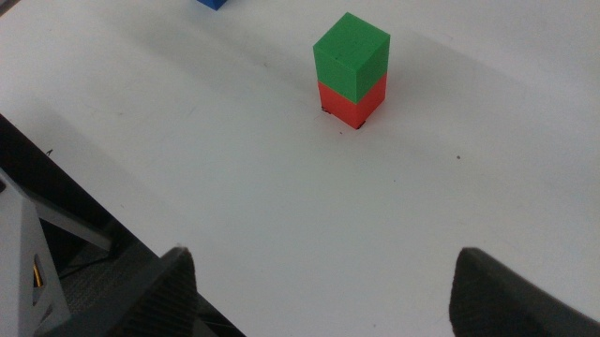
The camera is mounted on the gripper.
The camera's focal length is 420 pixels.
(1) sideways move needed to align with the green cube seen at (351, 50) (inches)?
Solution: 1.5 inches right.
(2) How much up-down offset separates the green cube seen at (351, 50) from the TCP's approach line in the tool frame (inches)?
Solution: 1.5 inches up.
(3) What is the forward (approach-axis) distance from the jaw tips to the green cube seen at (351, 50) (inches)?
Solution: Around 11.4 inches.
